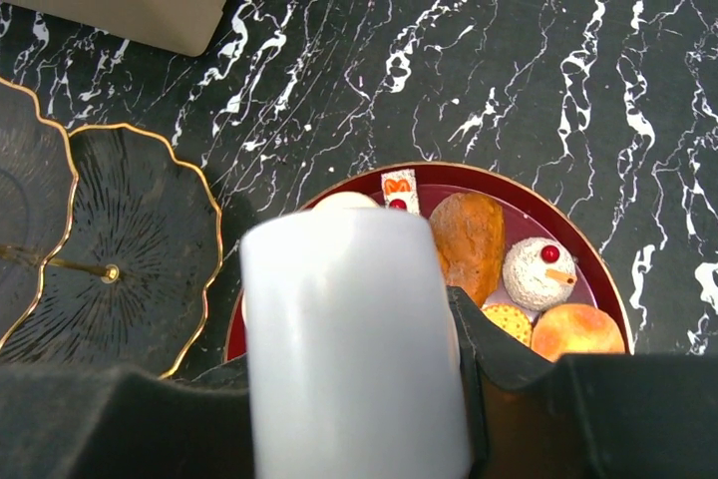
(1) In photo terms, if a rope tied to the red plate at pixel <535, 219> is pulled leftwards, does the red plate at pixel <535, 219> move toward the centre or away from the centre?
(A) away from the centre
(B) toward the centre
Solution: B
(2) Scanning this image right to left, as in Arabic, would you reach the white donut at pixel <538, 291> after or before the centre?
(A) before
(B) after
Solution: A
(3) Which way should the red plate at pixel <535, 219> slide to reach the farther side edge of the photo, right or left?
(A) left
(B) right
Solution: A
